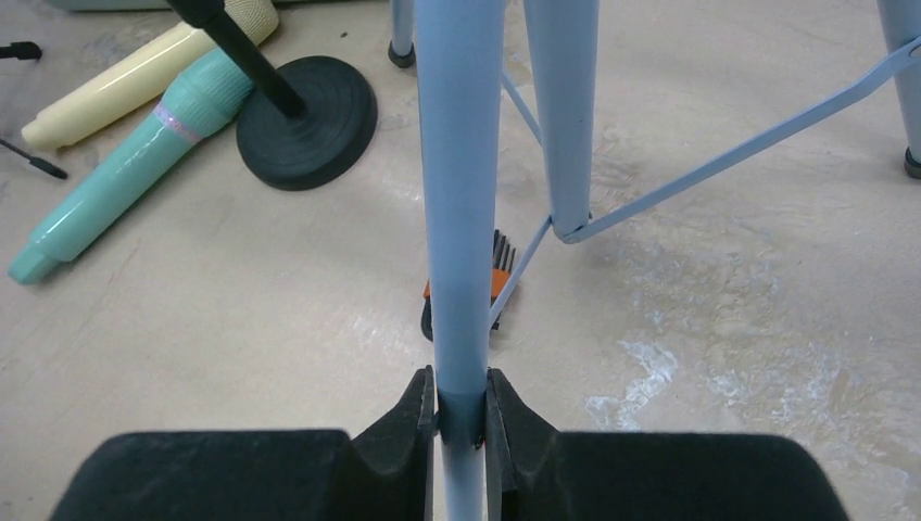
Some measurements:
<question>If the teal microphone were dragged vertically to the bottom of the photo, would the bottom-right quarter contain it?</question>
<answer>no</answer>
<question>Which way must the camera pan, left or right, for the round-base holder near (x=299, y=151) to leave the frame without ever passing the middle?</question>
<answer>right</answer>
